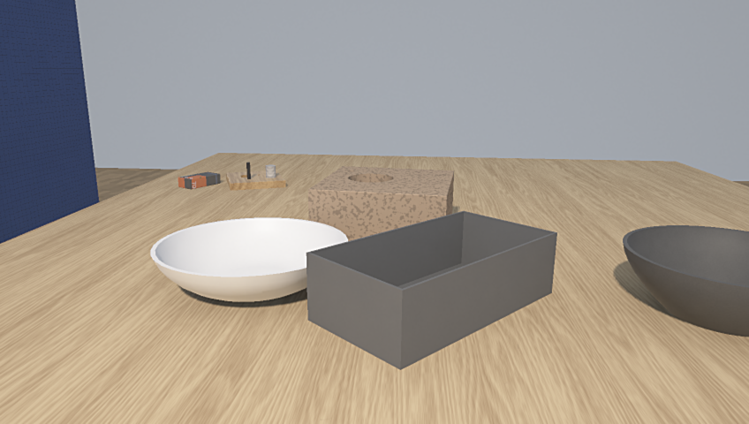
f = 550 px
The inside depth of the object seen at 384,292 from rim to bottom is 0.044 metres.
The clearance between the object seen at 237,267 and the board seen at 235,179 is 0.272 metres.
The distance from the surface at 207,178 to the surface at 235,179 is 0.039 metres.
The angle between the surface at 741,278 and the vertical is 43 degrees.
